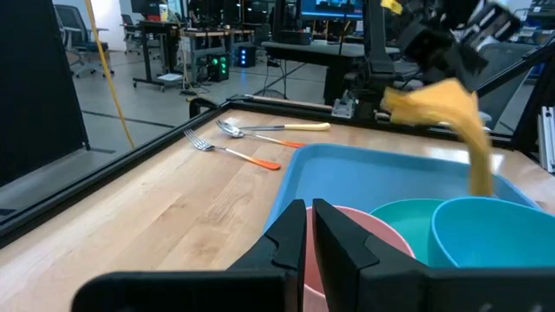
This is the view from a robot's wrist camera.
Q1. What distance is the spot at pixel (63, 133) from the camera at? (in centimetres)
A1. That's 188.0 cm.

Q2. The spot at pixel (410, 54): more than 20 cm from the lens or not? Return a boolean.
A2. True

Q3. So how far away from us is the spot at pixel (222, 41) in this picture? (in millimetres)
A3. Approximately 3944 mm.

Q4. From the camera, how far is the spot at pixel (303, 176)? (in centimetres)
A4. Around 46.7 cm.

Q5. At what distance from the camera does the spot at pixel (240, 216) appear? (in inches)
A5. Approximately 14.3 in.

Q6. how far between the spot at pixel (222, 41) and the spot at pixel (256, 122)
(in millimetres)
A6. About 3698 mm, straight-line.

